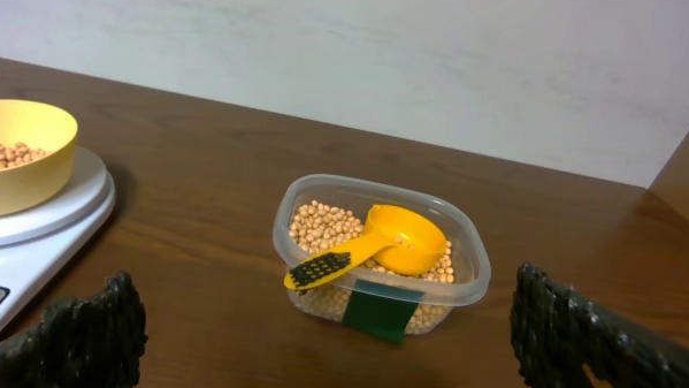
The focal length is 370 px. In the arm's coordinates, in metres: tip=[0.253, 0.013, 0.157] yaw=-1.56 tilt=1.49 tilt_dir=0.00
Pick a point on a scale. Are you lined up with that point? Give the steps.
Scale: at (15, 249)
Where the gripper would land if it went straight down: below the image
Offset right in the image ≈ -0.200 m
Offset up in the image ≈ 0.139 m
Image right, in the arm's axes = (cos(yaw), sin(yaw)) = (cos(-1.56), sin(-1.56)) = (0.011, -1.000)
Image up, in the arm's axes = (-sin(yaw), cos(yaw)) = (1.000, 0.011)
Move = offset right × image right + offset up × image up = -0.200 × (0.011, -1.000) + 0.139 × (1.000, 0.011) = (0.137, 0.202) m
Target = tip + move = (0.253, 0.013) + (0.137, 0.202) = (0.390, 0.215) m
Distance to move = √(0.137² + 0.202²) = 0.244 m
Lined up (within 0.02 m)? 0.244 ≥ 0.02, so no
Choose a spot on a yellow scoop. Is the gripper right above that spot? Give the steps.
Yellow scoop: at (404, 226)
Where the gripper would land if it went straight down: below the image
Offset right in the image ≈ 0.086 m
Offset up in the image ≈ 0.185 m
Image right, in the arm's axes = (cos(yaw), sin(yaw)) = (cos(-1.56), sin(-1.56)) = (0.011, -1.000)
Image up, in the arm's axes = (-sin(yaw), cos(yaw)) = (1.000, 0.011)
Move = offset right × image right + offset up × image up = 0.086 × (0.011, -1.000) + 0.185 × (1.000, 0.011) = (0.186, -0.084) m
Target = tip + move = (0.253, 0.013) + (0.186, -0.084) = (0.439, -0.071) m
Distance to move = √(0.186² + (-0.084)²) = 0.204 m
Lined up (within 0.02 m)? 0.204 ≥ 0.02, so no
